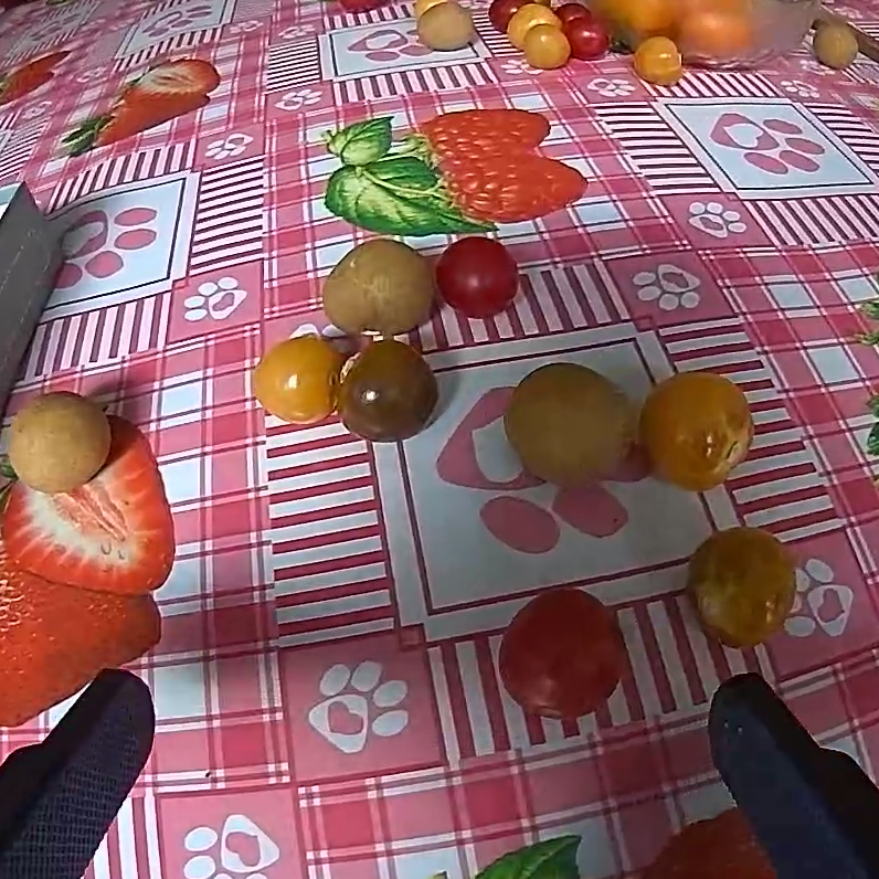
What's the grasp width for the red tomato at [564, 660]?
About 2.3 cm.
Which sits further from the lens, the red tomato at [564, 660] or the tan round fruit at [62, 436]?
The tan round fruit.
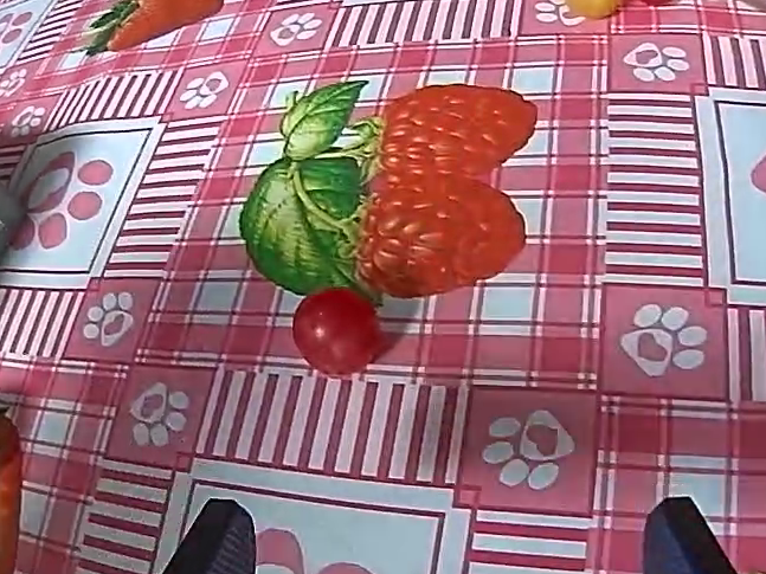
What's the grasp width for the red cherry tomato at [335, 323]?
About 2.0 cm.
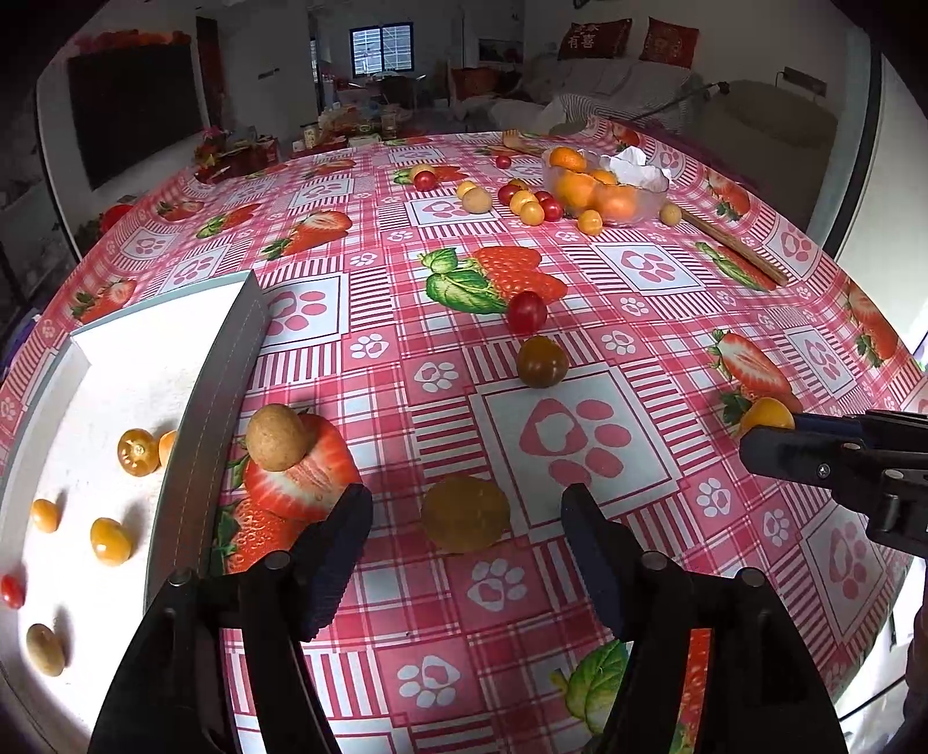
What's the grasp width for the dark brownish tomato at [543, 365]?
About 2.2 cm.
